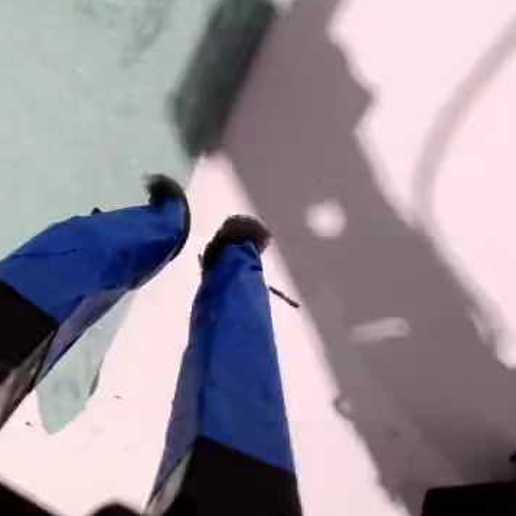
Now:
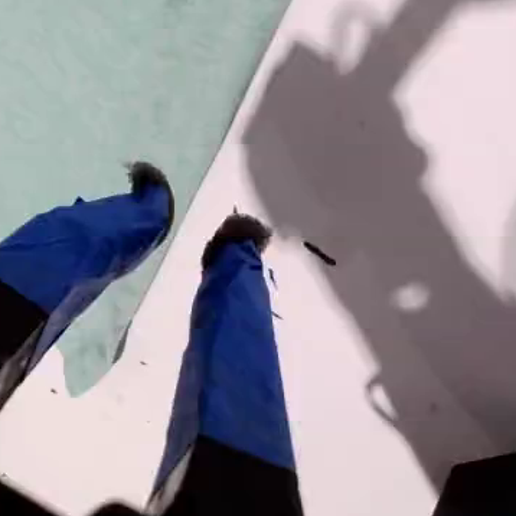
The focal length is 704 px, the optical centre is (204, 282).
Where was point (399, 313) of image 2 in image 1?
[364, 347]
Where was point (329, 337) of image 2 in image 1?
[296, 373]
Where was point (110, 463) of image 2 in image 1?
[90, 490]
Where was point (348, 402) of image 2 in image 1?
[316, 431]
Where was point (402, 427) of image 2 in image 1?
[367, 446]
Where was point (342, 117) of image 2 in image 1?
[297, 173]
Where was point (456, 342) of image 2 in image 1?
[413, 376]
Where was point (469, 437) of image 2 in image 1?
[429, 459]
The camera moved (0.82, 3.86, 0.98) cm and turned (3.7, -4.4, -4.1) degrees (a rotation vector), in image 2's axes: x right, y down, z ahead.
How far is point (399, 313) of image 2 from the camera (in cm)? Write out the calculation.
Match in image 1: (364, 347)
Lens distortion: small
With the camera's turn undone = (364, 347) rotated by (-3.7, 4.4, 4.1) degrees = (417, 409)
Shift in y = 409 − 313 = 96 px
Pixels from centre = 409 − 282 = 127 px
Depth = (focal length × move down − pixels from centre × move ahead) ÷ shift = (704 × 3.86 − 127 × 0.98) ÷ 96 = (2717.44 − 124.46) ÷ 96 = 2592.98 ÷ 96 = 27.0 cm
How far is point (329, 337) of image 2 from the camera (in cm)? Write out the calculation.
Match in image 1: (296, 373)
Lens distortion: small
With the camera's turn undone = (296, 373) rotated by (-3.7, 4.4, 4.1) degrees = (344, 430)
Shift in y = 430 − 337 = 93 px
Pixels from centre = 430 − 282 = 148 px
Depth = (focal length × move down − pixels from centre × move ahead) ÷ shift = (704 × 3.86 − 148 × 0.98) ÷ 93 = (2717.44 − 145.04) ÷ 93 = 2572.4 ÷ 93 = 27.7 cm
